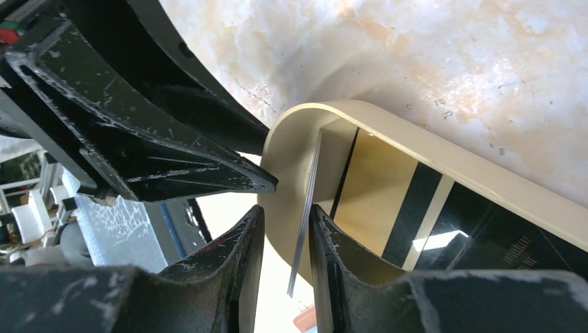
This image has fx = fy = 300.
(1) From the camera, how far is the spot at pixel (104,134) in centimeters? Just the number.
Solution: 13.4
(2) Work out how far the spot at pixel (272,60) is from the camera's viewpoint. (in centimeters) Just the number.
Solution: 20.9
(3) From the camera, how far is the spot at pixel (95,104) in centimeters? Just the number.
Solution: 11.1
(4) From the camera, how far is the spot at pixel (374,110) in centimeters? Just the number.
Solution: 14.4
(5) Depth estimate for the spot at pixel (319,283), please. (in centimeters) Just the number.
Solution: 9.4
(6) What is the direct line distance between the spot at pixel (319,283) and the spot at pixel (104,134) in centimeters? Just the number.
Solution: 11.4
